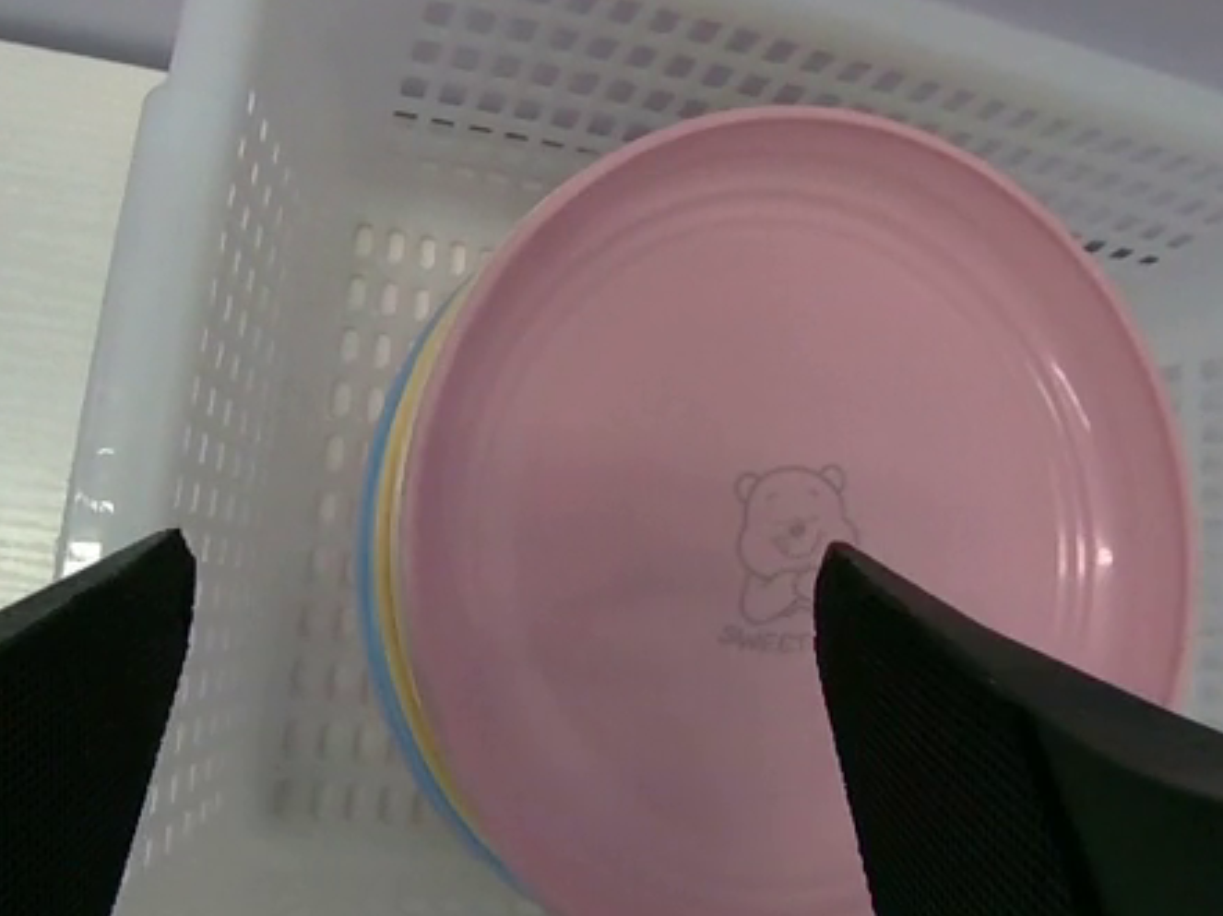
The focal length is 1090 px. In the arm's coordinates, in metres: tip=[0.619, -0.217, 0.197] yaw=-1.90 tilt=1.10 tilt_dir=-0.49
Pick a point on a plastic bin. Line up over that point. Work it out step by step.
Plastic bin: pixel (228, 170)
Going straight down, the gripper lands at: (405, 580)
Error right in the picture ~ -0.040 m
Error up in the picture ~ 0.079 m
Picture right, in the arm's axes = (cos(yaw), sin(yaw)) = (cos(-1.90), sin(-1.90)) = (-0.323, -0.946)
Picture up, in the arm's axes = (-sin(yaw), cos(yaw)) = (0.946, -0.323)
Move = error right * picture right + error up * picture up = -0.040 * (-0.323, -0.946) + 0.079 * (0.946, -0.323) = (0.088, 0.012) m
Goal = tip + move = (0.619, -0.217) + (0.088, 0.012) = (0.707, -0.205) m
Length of the move = sqrt(0.088**2 + 0.012**2) = 0.089 m
Lined up before moving (within 0.02 m)? 0.089 >= 0.02, so no
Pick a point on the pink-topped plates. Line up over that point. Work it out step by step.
Pink-topped plates: pixel (767, 529)
Going straight down, the gripper lands at: (405, 580)
Error right in the picture ~ 0.088 m
Error up in the picture ~ 0.014 m
Picture right, in the arm's axes = (cos(yaw), sin(yaw)) = (cos(-1.90), sin(-1.90)) = (-0.323, -0.946)
Picture up, in the arm's axes = (-sin(yaw), cos(yaw)) = (0.946, -0.323)
Move = error right * picture right + error up * picture up = 0.088 * (-0.323, -0.946) + 0.014 * (0.946, -0.323) = (-0.015, -0.088) m
Goal = tip + move = (0.619, -0.217) + (-0.015, -0.088) = (0.604, -0.305) m
Length of the move = sqrt((-0.015)**2 + (-0.088)**2) = 0.089 m
Lined up before moving (within 0.02 m)? 0.089 >= 0.02, so no
